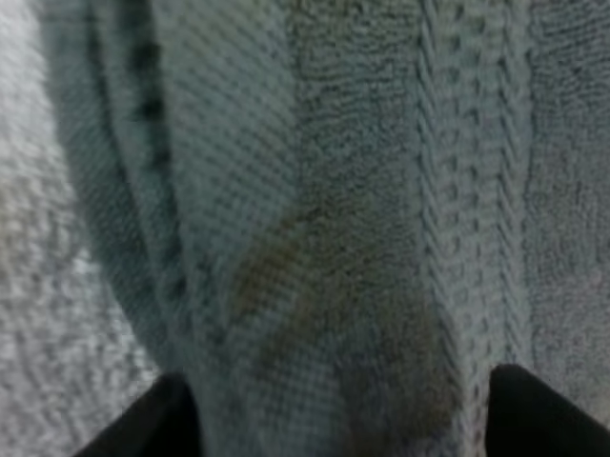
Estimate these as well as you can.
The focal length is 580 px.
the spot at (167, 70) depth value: 8.3cm
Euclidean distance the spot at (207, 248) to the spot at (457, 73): 6.1cm
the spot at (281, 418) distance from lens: 10.4cm
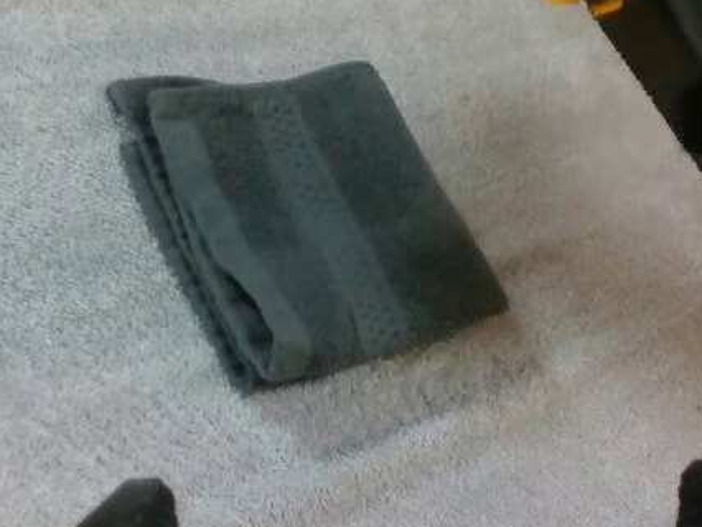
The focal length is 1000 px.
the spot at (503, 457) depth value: 44.5cm
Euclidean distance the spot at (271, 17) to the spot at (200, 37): 4.9cm
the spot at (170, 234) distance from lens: 41.8cm
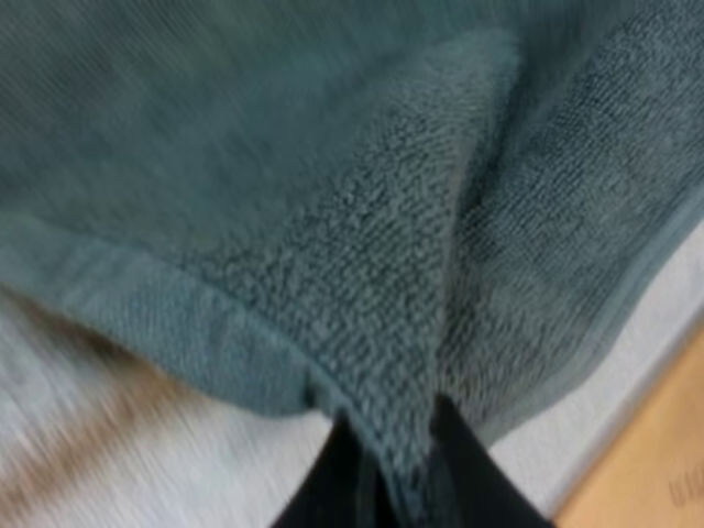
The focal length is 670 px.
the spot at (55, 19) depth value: 13.2cm
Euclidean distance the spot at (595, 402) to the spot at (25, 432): 21.6cm
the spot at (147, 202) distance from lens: 13.2cm
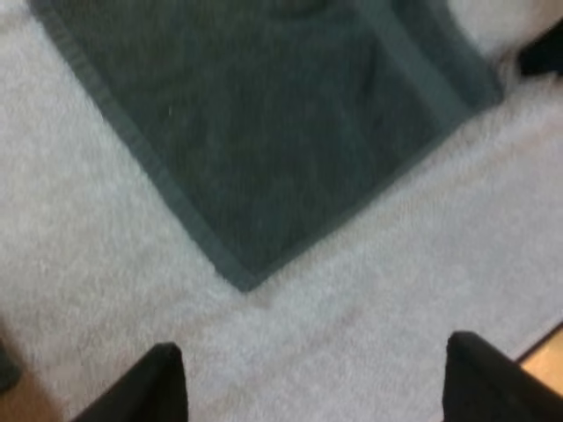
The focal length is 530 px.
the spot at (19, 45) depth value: 36.7cm
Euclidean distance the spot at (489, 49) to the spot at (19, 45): 35.8cm
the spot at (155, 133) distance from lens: 37.6cm
